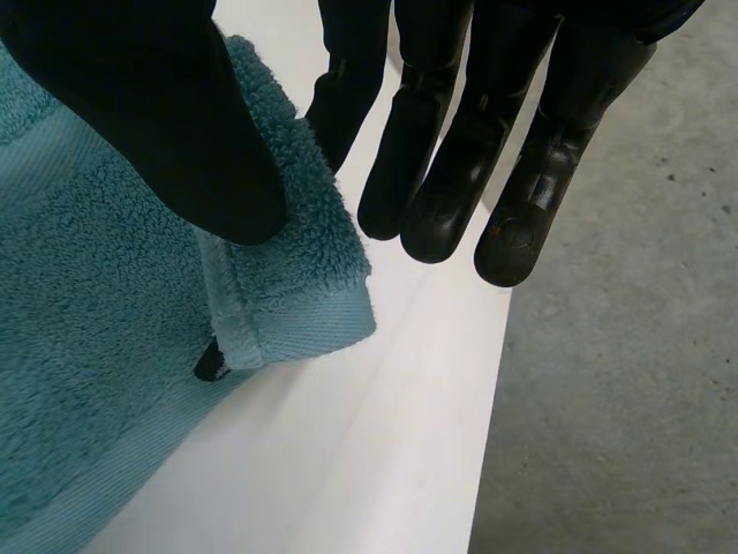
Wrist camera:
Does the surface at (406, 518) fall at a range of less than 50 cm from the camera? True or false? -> True.
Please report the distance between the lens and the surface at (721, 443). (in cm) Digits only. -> 70.3
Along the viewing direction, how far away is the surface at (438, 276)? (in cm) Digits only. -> 42.3
